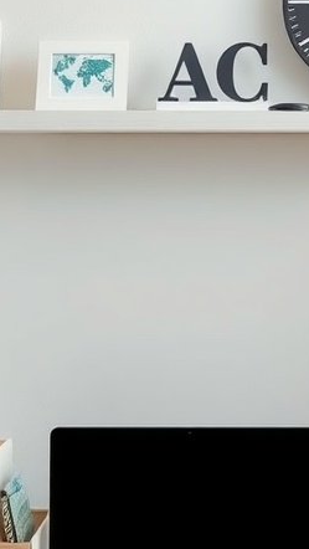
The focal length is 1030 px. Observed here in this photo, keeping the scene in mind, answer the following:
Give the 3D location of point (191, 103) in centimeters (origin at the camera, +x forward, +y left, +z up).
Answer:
(166, -6, 27)

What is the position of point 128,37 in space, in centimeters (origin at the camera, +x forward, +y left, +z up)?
(180, 4, 41)

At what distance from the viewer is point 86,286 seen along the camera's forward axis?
1.82 metres

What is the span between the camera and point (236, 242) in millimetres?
1812

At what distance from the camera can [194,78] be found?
5.68 ft

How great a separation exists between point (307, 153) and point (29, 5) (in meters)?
0.55

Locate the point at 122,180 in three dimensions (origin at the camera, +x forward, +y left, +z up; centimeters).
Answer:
(181, 6, 16)

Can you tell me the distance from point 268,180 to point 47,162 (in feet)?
1.27

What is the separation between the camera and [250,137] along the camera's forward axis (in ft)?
5.92

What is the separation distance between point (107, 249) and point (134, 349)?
183mm

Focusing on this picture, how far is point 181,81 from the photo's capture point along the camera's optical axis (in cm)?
176

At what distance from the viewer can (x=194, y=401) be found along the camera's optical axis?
5.95ft

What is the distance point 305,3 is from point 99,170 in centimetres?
45

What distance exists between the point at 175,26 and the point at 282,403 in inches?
26.8

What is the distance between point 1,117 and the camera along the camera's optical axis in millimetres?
1640

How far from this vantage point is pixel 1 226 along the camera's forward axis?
1.83 metres

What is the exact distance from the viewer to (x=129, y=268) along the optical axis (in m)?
1.82

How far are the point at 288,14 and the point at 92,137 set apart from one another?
0.39 metres
